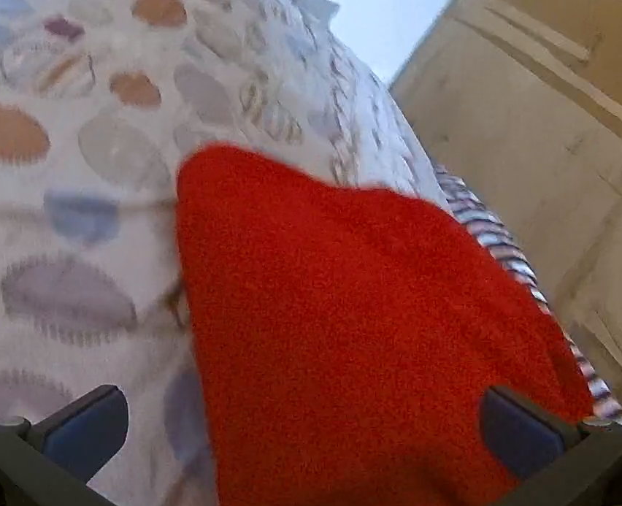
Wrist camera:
Prompt: In this image, is the point at column 23, row 493 over 3.4 centimetres away from the camera? (Y/N)
Response: Y

Prompt: please estimate depth for the point at column 485, row 68
Measure in centimeters.
Response: 128.2 centimetres

Prompt: Let me know the depth of the point at column 150, row 359. Measure in centimeters.
Response: 23.9 centimetres

Prompt: Does the gap between the lens and the point at column 51, row 370 exceed 10 centimetres? (Y/N)
Response: Y

Prompt: Which of the two, the point at column 531, row 82 or the point at column 55, row 257, is further from the camera?
Response: the point at column 531, row 82

Prompt: Estimate how far the point at column 150, row 359 lies from the point at column 51, row 370 in the physical scene. Measure in centimeters.
Response: 4.9 centimetres

